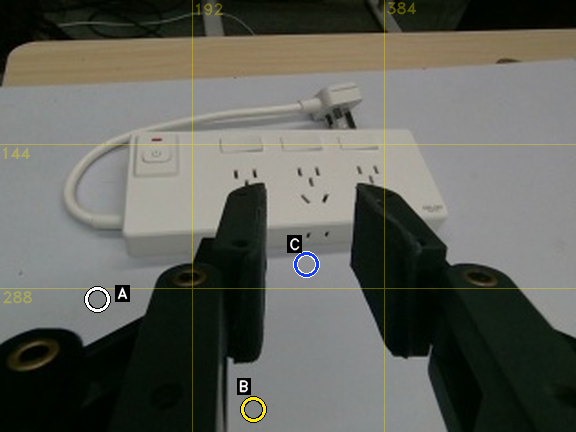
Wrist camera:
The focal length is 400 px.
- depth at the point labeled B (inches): 8.2
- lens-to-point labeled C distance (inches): 10.4
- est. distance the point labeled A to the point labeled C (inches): 5.1
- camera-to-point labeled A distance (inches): 9.0
